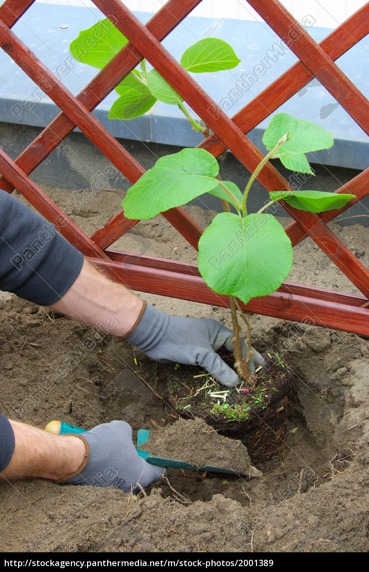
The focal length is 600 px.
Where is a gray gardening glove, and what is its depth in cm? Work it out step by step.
Location: (189, 343)
Edge pixels: (134, 326), (264, 365)
Size in the image = √((264 − 134)² + (365 − 326)²) = 136 px
Real size ≈ 19.4 cm
Distance from the camera = focal length × real size / size in the image = 600 × 19.4 / 136 = 85.6 cm
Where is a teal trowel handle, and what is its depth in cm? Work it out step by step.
Location: (73, 429)
Edge pixels: (46, 425), (147, 440)
Size in the image = √((147 − 46)² + (440 − 425)²) = 102 px
Real size ≈ 13.5 cm
Distance from the camera = focal length × real size / size in the image = 600 × 13.5 / 102 = 79.4 cm
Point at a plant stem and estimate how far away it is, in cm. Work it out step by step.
Location: (233, 309)
Edge pixels: (204, 135), (242, 377)
Size in the image = √((242 − 204)² + (377 − 135)²) = 245 px
Real size ≈ 33.0 cm
Distance from the camera = focal length × real size / size in the image = 600 × 33.0 / 245 = 80.8 cm
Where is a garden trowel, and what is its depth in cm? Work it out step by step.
Location: (143, 453)
Edge pixels: (47, 424), (247, 476)
Size in the image = √((247 − 47)² + (476 − 424)²) = 207 px
Real size ≈ 27.4 cm
Distance from the camera = focal length × real size / size in the image = 600 × 27.4 / 207 = 79.4 cm
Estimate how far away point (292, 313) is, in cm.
89.5
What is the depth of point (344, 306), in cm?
87.1
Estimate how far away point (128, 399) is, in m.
0.913
